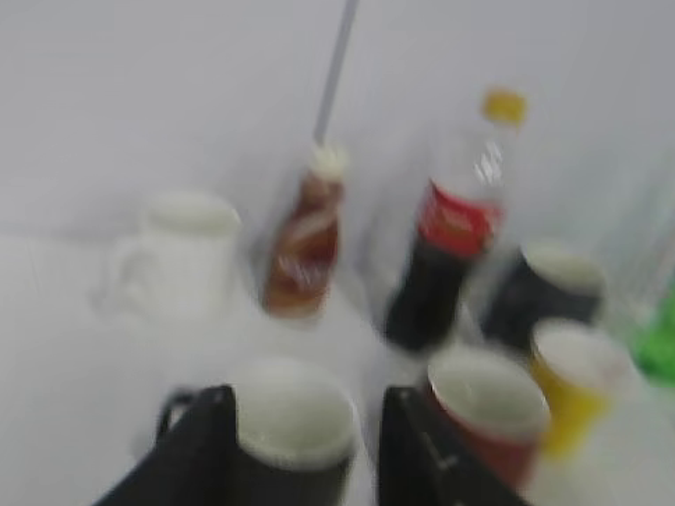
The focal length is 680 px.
(1) For alignment with the cup @ (289,492), how much vertical motion in the tool frame does the gripper need (cm)? No need to be exact. Say it as you would aloud.
Solution: eighteen centimetres down
(2) fingertips to the cup @ (289,492), forward component along the gripper's axis only (cm)? No need to be exact. Say it as you would aloud.
Solution: nineteen centimetres
